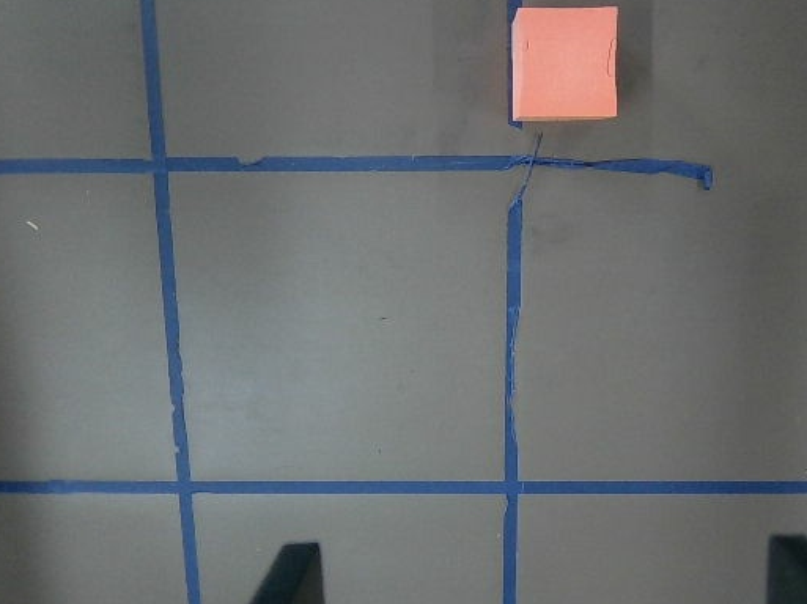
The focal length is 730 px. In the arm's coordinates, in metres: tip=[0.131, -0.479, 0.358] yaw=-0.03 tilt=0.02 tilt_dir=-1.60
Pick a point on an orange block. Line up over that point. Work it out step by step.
Orange block: at (562, 46)
Where the gripper would land: (506, 311)
Error right in the picture ≈ 0.034 m
Error up in the picture ≈ 0.167 m
Picture right, in the arm's axes = (cos(yaw), sin(yaw)) = (cos(-0.03), sin(-0.03)) = (1.000, -0.030)
Picture up, in the arm's axes = (-sin(yaw), cos(yaw)) = (0.030, 1.000)
Move = error right × picture right + error up × picture up = 0.034 × (1.000, -0.030) + 0.167 × (0.030, 1.000) = (0.039, 0.166) m
New position = tip + move = (0.131, -0.479) + (0.039, 0.166) = (0.170, -0.313) m
Distance to move = √(0.039² + 0.166²) = 0.171 m
Lined up before the move (within 0.02 m)? 0.171 ≥ 0.02, so no
